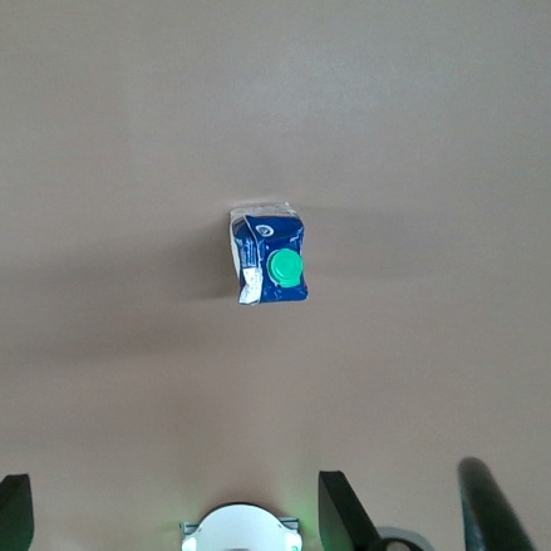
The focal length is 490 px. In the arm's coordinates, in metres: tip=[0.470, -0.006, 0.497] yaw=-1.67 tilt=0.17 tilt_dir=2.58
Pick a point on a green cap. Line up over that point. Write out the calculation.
Green cap: at (284, 262)
Where the gripper would land: (224, 247)
Error right in the picture ~ 0.061 m
Error up in the picture ~ 0.018 m, after correcting for the viewing angle (in raw pixels, the point is below the landing spot)
Picture right, in the arm's axes = (cos(yaw), sin(yaw)) = (cos(-1.67), sin(-1.67)) = (-0.099, -0.995)
Picture up, in the arm's axes = (-sin(yaw), cos(yaw)) = (0.995, -0.099)
Move = error right * picture right + error up * picture up = 0.061 * (-0.099, -0.995) + 0.018 * (0.995, -0.099) = (0.012, -0.062) m
New position = tip + move = (0.470, -0.006) + (0.012, -0.062) = (0.482, -0.068) m
Distance to move = sqrt(0.012**2 + (-0.062)**2) = 0.063 m
Lined up to begin with (within 0.02 m)? 0.063 >= 0.02, so no
